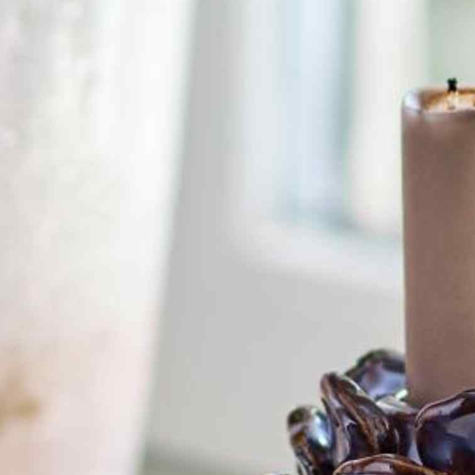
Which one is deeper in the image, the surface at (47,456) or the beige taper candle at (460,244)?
surface at (47,456)
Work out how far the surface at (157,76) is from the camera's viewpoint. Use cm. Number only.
74.4
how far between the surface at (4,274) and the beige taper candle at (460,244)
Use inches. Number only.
5.4
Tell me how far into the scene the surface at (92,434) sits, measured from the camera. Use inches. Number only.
29.9
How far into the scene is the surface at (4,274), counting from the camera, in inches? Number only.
28.5
